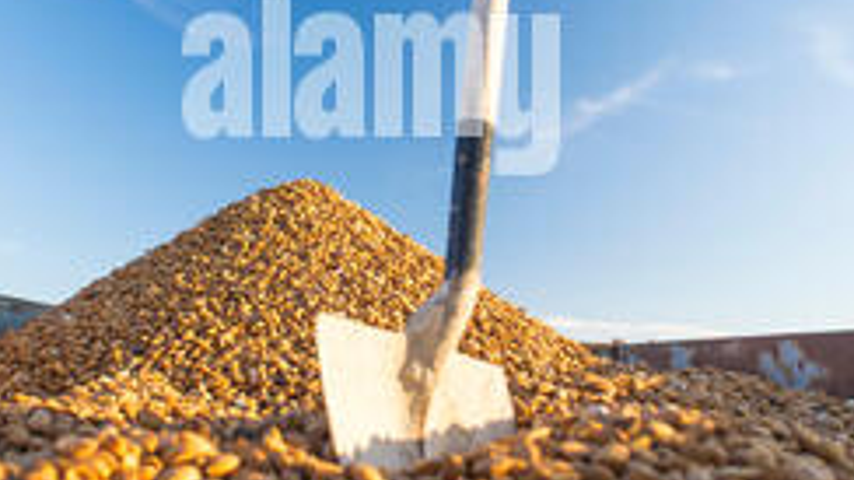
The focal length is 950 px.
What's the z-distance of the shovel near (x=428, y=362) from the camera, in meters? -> It's 1.24 meters away.
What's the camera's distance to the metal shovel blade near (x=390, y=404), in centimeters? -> That's 120 centimeters.
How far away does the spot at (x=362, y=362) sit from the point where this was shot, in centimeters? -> 120 centimeters, roughly.
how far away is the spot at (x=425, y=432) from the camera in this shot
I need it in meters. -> Approximately 1.20 meters.
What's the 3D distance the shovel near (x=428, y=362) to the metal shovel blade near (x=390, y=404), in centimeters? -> Estimated: 8 centimeters.
